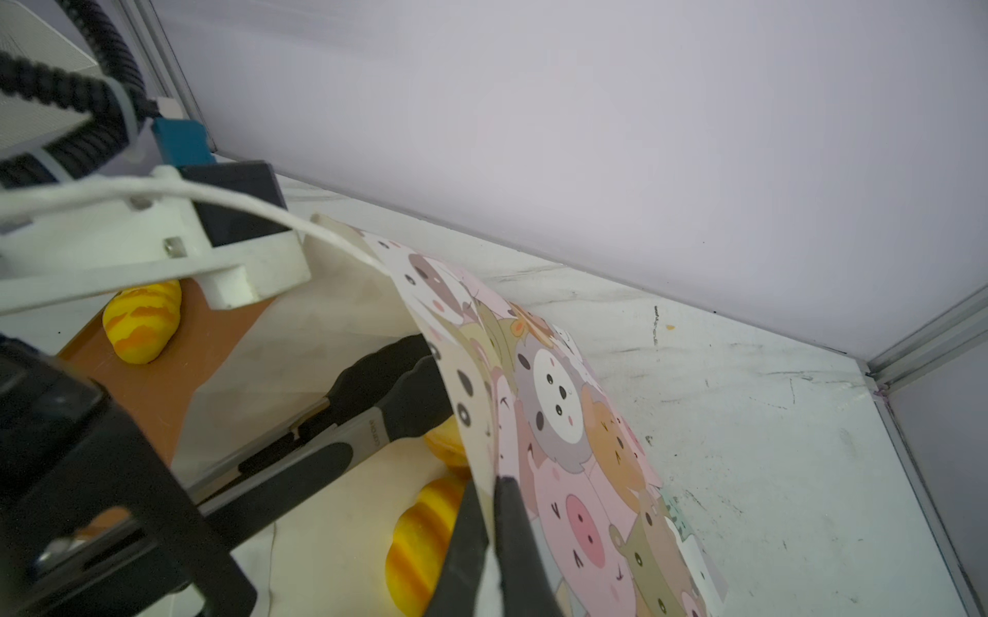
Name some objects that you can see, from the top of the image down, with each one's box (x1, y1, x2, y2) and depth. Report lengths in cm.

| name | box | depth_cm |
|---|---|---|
| brown tray | [59, 279, 272, 535] | 34.9 |
| yellow bread roll | [102, 280, 182, 364] | 35.7 |
| yellow bread roll | [385, 476, 466, 617] | 21.3 |

